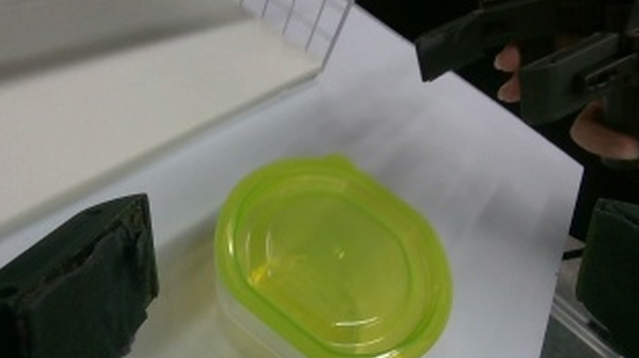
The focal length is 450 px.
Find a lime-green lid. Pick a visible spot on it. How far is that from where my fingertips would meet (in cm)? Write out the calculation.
Where the fingertips would meet: at (363, 228), depth ≈ 11.4 cm
Lime-green lid: at (332, 264), depth ≈ 20.0 cm
Ahead = object depth - fingertip depth = 20.0 - 11.4 = 8.6 cm
Right of the fingertips ≈ -0.7 cm
Down from the fingertips ≈ 2.2 cm
Total distance = sqrt(ahead^2 + right^2 + down^2) = sqrt(8.6^2 + (-0.7)^2 + 2.2^2) = 8.9 cm
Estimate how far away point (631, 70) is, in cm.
17.9
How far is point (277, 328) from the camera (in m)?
0.156
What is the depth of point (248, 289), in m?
0.160
